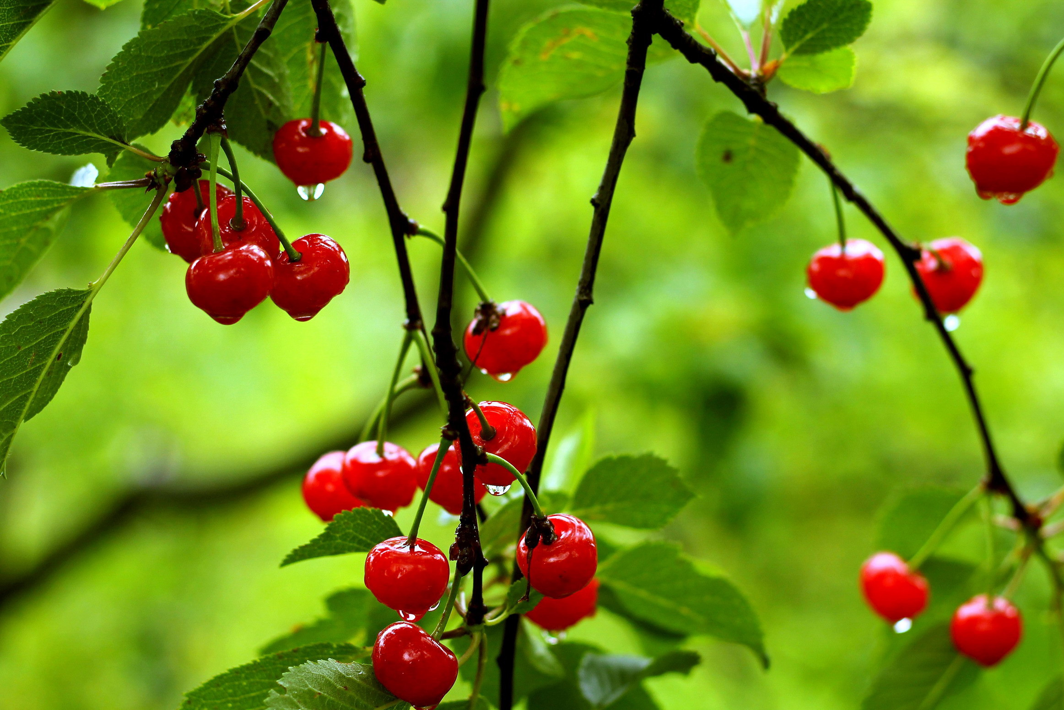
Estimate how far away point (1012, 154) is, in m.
0.960
